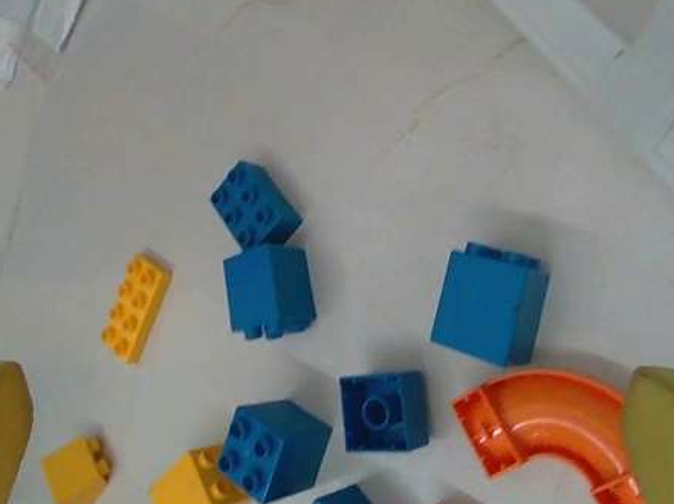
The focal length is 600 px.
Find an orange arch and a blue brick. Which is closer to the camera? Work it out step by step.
Orange arch: at (529, 414), depth ≈ 23.1 cm
Blue brick: at (275, 445), depth ≈ 26.5 cm
Depths: 23.1 < 26.5
Closer: orange arch
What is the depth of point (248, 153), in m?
0.364
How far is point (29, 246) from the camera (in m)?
0.489
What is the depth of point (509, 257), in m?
0.232
